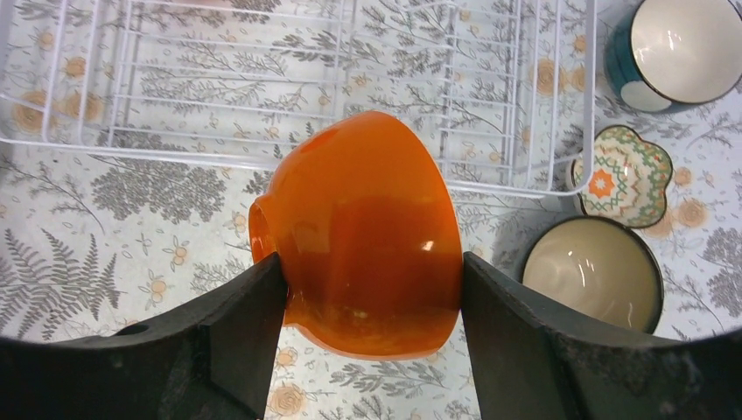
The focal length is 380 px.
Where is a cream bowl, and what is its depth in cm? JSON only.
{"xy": [595, 272], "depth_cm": 33.9}
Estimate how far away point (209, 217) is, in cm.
35.2
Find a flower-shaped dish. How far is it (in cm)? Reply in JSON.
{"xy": [626, 175], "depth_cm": 36.0}
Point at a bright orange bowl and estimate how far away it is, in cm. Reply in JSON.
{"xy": [367, 223], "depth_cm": 12.6}
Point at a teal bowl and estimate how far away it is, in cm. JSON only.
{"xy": [678, 48], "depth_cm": 36.4}
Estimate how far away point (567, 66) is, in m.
0.390
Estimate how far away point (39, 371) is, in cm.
4.4
